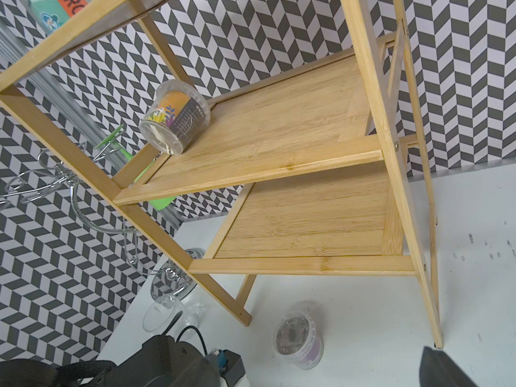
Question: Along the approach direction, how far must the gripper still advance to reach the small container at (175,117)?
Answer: 29.4 cm.

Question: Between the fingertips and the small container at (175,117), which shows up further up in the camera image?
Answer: The small container at (175,117).

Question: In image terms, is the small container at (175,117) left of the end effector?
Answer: Yes.

